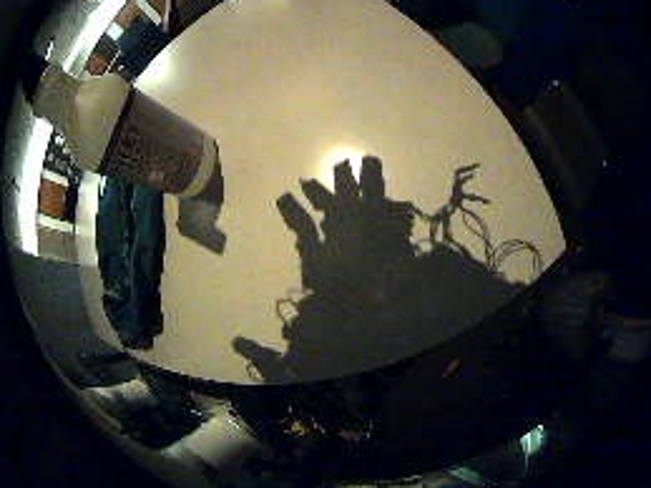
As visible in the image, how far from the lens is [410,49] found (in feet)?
0.38

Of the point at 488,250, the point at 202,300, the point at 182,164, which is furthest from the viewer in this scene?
the point at 202,300

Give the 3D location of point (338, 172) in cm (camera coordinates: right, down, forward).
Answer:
(1.0, -5.8, 14.5)

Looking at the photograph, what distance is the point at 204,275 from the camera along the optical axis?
0.620 ft

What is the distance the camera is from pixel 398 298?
14.0 cm

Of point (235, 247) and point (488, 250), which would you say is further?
point (235, 247)

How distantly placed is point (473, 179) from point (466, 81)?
0.11 metres

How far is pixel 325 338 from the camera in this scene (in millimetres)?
157

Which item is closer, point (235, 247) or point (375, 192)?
point (375, 192)

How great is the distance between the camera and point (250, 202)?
16.9 cm

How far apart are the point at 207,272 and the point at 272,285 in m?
0.08

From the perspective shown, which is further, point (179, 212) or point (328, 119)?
point (179, 212)

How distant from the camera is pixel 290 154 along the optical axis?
15.6 centimetres

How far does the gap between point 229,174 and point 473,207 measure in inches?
8.91

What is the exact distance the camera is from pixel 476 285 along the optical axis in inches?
4.83

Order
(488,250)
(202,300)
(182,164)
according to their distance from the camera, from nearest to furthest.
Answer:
1. (488,250)
2. (182,164)
3. (202,300)

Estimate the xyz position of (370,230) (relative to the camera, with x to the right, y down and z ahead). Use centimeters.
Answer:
(3.4, -1.0, 14.2)

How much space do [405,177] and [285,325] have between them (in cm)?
16.0

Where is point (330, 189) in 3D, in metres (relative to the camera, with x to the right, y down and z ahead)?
(0.004, -0.043, 0.148)

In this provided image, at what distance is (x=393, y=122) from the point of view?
0.13 metres

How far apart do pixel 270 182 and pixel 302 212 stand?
0.04m

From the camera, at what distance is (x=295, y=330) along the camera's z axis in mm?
164
